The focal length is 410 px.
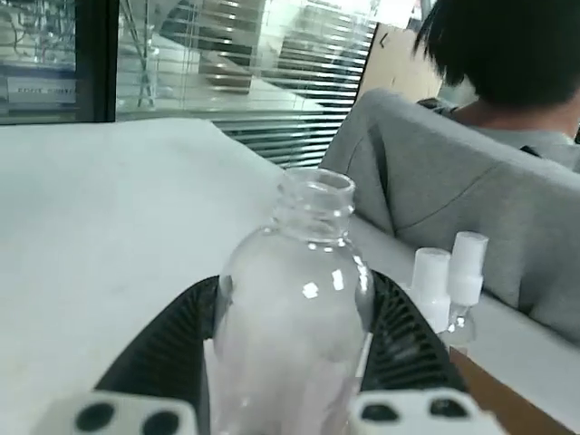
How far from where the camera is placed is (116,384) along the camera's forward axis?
0.262 ft

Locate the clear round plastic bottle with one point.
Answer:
(294, 336)

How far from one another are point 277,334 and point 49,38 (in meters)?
0.69

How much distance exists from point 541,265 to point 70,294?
406 millimetres

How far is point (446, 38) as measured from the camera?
1.468 ft

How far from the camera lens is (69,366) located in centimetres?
27.2

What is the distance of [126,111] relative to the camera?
78.0cm

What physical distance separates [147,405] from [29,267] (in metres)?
0.33

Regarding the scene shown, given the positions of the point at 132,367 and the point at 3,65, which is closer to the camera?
the point at 132,367

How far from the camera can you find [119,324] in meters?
0.31

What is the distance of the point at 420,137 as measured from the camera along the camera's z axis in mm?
399

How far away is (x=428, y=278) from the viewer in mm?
214

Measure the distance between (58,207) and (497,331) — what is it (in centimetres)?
46.1

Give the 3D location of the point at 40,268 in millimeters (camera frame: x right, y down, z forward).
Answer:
(-217, 42, 342)

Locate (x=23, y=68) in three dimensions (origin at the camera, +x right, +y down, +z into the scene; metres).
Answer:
(-0.417, -0.225, 0.614)

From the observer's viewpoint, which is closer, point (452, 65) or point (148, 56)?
point (452, 65)

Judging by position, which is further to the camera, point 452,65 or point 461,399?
point 452,65

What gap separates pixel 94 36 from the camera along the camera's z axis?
0.64 meters
